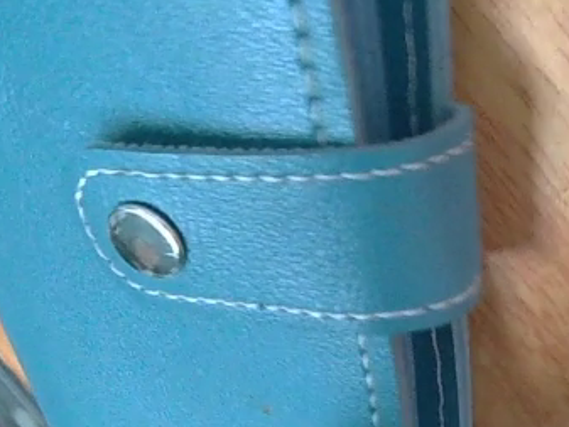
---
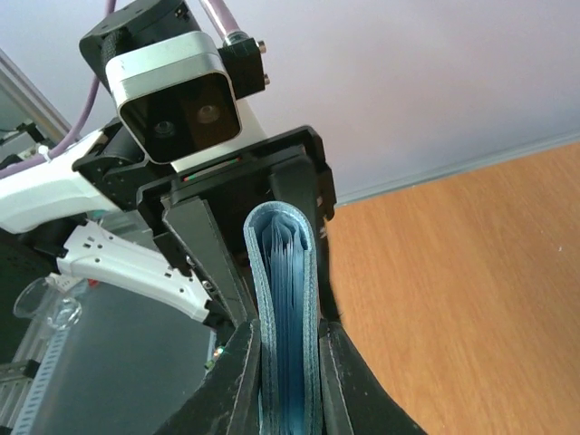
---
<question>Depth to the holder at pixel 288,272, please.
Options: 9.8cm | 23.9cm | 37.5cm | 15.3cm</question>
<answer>9.8cm</answer>
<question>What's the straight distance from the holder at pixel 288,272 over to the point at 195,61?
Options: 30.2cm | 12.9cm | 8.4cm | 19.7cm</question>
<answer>8.4cm</answer>
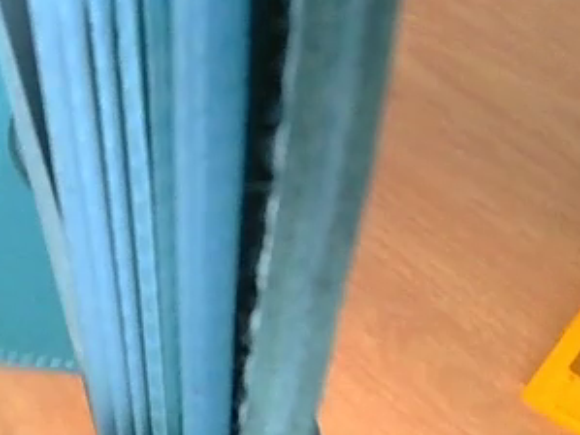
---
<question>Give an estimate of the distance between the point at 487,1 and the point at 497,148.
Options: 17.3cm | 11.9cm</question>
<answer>11.9cm</answer>
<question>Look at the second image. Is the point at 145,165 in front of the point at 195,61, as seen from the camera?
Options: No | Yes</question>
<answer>No</answer>
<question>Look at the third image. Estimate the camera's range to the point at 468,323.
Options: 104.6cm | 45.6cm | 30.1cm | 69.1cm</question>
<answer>45.6cm</answer>
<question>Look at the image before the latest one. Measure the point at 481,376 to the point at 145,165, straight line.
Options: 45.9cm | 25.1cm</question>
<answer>45.9cm</answer>
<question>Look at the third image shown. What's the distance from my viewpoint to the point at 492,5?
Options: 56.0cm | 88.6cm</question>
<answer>56.0cm</answer>
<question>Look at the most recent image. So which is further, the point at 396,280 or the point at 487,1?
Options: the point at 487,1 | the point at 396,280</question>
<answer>the point at 487,1</answer>
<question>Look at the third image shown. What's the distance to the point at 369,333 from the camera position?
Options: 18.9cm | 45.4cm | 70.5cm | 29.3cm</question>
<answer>45.4cm</answer>
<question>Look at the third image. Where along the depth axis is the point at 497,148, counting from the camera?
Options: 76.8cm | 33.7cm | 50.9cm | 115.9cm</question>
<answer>50.9cm</answer>
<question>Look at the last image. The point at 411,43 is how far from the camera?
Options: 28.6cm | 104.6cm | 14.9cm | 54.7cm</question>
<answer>54.7cm</answer>
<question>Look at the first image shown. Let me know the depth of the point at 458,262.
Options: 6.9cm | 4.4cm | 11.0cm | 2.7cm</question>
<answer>6.9cm</answer>
